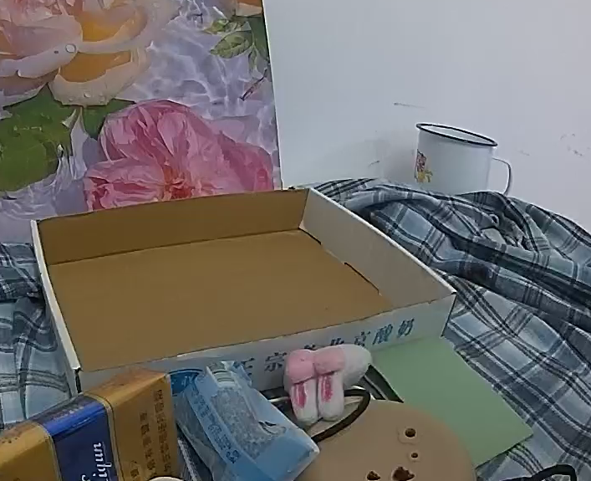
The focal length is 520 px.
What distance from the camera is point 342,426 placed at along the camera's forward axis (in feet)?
0.706

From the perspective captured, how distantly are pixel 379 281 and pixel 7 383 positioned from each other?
26.9 cm

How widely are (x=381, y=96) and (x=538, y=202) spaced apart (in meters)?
0.442

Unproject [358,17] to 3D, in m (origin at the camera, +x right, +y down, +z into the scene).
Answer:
(0.095, -0.284, 0.616)

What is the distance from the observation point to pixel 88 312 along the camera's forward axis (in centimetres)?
30.6

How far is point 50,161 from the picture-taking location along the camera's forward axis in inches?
15.97

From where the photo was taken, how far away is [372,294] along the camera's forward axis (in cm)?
38.2

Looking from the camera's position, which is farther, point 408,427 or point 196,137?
point 196,137

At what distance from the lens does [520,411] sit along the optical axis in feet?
0.909

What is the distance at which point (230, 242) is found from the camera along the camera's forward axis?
422 mm

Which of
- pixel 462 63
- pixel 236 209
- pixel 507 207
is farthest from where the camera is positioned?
pixel 462 63

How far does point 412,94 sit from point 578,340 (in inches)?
17.39

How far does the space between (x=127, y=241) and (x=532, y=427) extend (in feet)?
1.028

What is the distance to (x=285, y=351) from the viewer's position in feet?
0.897

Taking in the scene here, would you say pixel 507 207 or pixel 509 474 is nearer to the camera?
pixel 509 474

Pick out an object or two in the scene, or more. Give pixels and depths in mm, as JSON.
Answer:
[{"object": "pink-white plush clip", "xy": [322, 375], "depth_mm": 235}, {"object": "gold-blue pack", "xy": [80, 473], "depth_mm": 154}, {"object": "open cardboard box", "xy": [234, 289], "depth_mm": 358}, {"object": "blue tissue pack", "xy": [247, 447], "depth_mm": 189}, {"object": "white enamel mug", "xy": [455, 153], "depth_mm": 590}]

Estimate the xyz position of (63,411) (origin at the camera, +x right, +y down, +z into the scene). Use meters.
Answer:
(-0.079, 0.058, 0.157)

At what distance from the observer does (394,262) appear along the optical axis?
37.4 cm
